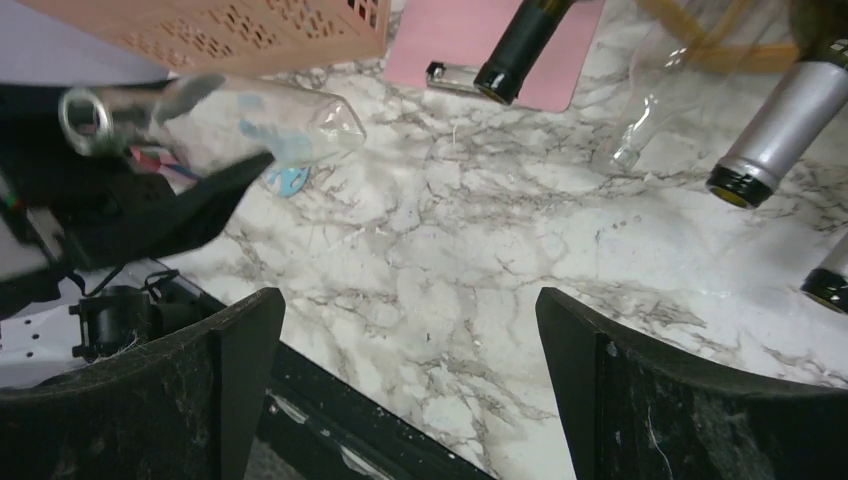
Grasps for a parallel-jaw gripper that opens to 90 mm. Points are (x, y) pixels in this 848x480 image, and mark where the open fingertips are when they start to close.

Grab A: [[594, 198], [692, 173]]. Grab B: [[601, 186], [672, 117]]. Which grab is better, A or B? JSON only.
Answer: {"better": "B", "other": "misses"}

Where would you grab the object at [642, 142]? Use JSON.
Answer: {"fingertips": [[596, 157], [667, 147]]}

